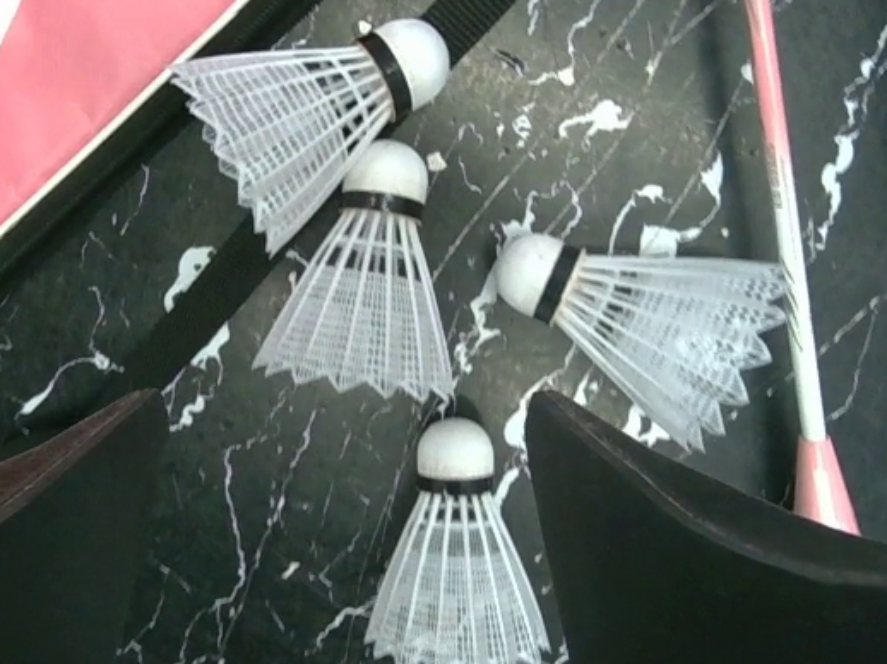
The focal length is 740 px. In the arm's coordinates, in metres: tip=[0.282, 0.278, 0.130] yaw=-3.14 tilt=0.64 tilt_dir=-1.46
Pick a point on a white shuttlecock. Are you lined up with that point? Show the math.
White shuttlecock: at (666, 320)
Where the gripper would land if it went straight down: (364, 331)
Error right in the image ≈ 0.087 m
Error up in the image ≈ 0.003 m
Image right, in the arm's axes = (cos(yaw), sin(yaw)) = (cos(-3.14), sin(-3.14)) = (-1.000, -0.002)
Image up, in the arm's axes = (-sin(yaw), cos(yaw)) = (0.002, -1.000)
Move = error right × image right + error up × image up = 0.087 × (-1.000, -0.002) + 0.003 × (0.002, -1.000) = (-0.087, -0.003) m
Target = tip + move = (0.282, 0.278) + (-0.087, -0.003) = (0.195, 0.275) m
Distance to move = √((-0.087)² + (-0.003)²) = 0.087 m
Lined up (within 0.02 m)? 0.087 ≥ 0.02, so no
